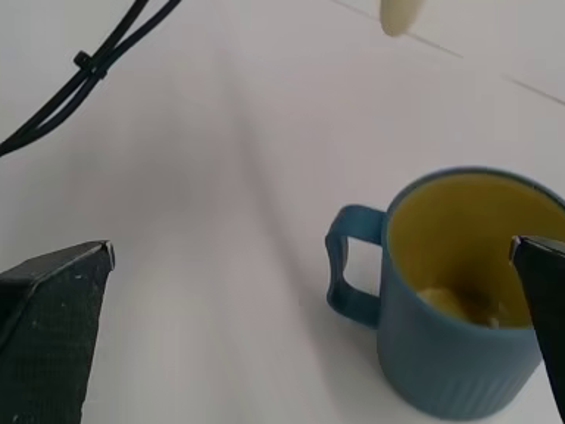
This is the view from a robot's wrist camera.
> ok so pixel (318, 22) and the mug @ (467, 284), which one is further away from the camera in this shot
Use a full sentence.
Comparing how far pixel (318, 22) and the mug @ (467, 284) are from the camera, the farther is pixel (318, 22).
> For this photo, is pixel (53, 302) or pixel (211, 109) closer to the camera? Use a full sentence.
Out of pixel (53, 302) and pixel (211, 109), closest to the camera is pixel (53, 302).
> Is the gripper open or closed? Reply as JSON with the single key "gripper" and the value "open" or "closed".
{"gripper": "open"}
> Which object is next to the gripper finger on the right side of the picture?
A blue mug
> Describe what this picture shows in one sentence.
A blue mug with a yellow inside stands on a white surface between two dark gripper fingers, with black cables at the upper left and part of a cream-coloured object at the top.
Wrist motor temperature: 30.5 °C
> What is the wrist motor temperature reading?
The wrist motor temperature is 30.5 °C.
